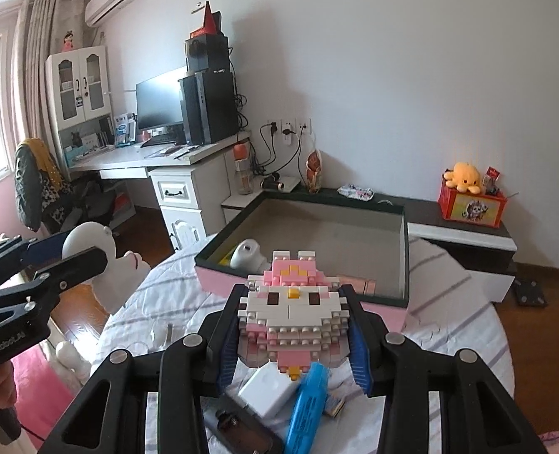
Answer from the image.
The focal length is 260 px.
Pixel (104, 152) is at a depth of 164.7 centimetres.
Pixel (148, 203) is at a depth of 217.5 centimetres.
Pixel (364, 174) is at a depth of 129.5 centimetres.
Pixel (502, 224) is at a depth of 92.1 centimetres.
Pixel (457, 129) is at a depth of 96.9 centimetres.
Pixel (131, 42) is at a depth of 139.0 centimetres.
